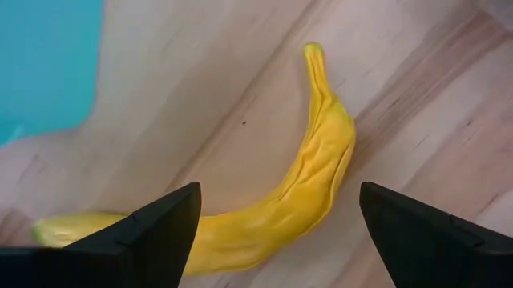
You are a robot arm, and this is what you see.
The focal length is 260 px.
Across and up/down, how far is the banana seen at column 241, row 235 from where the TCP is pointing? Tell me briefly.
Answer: Move 0.018 m to the left and 0.024 m down.
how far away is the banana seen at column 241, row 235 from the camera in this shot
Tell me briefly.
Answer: The banana seen at column 241, row 235 sits about 0.120 m away.
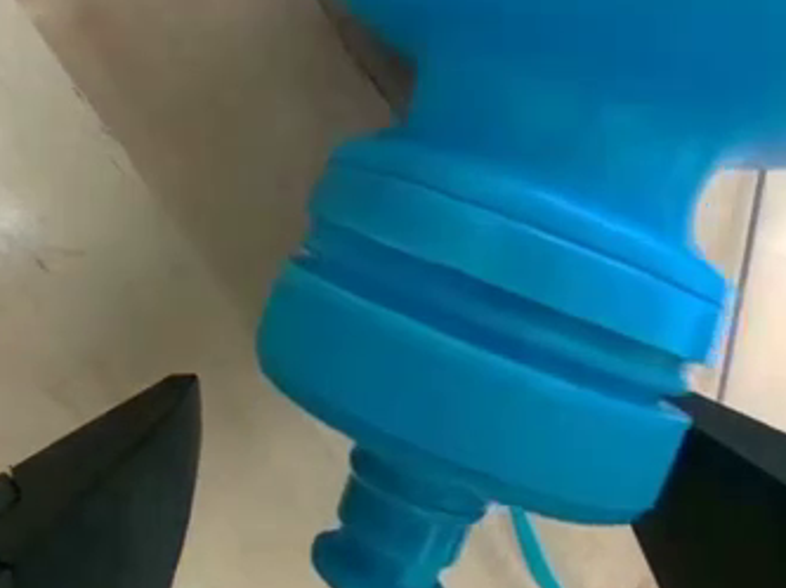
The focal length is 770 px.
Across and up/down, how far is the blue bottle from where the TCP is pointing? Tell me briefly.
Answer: Move 0.018 m to the right and 0.054 m up.
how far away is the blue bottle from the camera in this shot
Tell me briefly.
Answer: The blue bottle sits about 0.068 m away.
